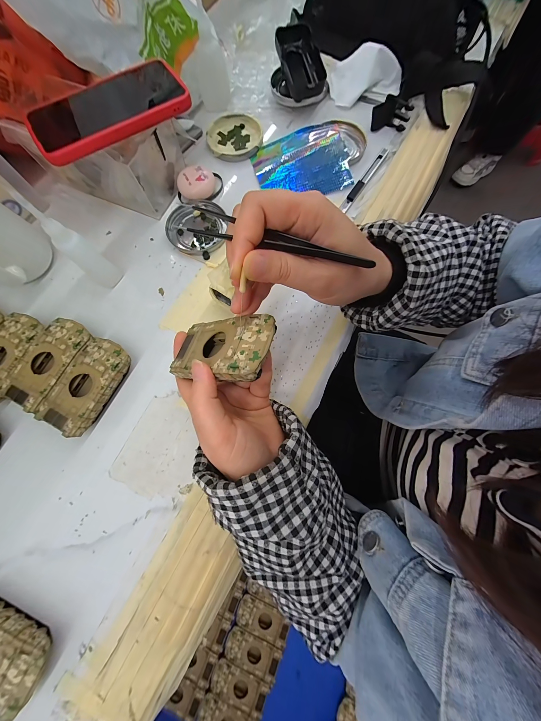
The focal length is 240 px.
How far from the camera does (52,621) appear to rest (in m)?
0.21

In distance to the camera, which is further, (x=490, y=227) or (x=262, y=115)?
(x=262, y=115)

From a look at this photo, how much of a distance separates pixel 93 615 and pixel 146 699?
3.12 inches

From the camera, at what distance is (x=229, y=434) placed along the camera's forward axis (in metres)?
0.16

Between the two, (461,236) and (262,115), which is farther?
(262,115)

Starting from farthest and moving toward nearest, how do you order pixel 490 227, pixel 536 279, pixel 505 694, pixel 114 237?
1. pixel 114 237
2. pixel 490 227
3. pixel 536 279
4. pixel 505 694

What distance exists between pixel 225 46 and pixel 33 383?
0.61 m

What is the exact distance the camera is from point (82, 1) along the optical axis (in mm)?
256

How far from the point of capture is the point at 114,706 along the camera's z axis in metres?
0.20

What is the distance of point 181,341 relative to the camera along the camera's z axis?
214mm

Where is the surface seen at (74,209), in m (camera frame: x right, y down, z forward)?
(-0.270, -0.208, 0.324)

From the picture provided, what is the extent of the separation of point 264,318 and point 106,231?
0.30 metres

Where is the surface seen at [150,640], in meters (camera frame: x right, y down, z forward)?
(-0.103, 0.241, 0.202)

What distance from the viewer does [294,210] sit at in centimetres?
13.9

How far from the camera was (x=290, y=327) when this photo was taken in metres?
0.28

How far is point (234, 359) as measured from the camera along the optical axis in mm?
162

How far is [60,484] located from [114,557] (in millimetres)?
92

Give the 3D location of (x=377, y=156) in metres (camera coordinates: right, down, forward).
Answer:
(0.155, -0.296, 0.341)

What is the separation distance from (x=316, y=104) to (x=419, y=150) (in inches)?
7.19

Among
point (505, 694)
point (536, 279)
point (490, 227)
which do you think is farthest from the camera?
point (490, 227)

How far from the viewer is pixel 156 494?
236mm

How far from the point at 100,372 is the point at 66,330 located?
6.7 centimetres

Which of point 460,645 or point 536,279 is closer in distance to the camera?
point 460,645
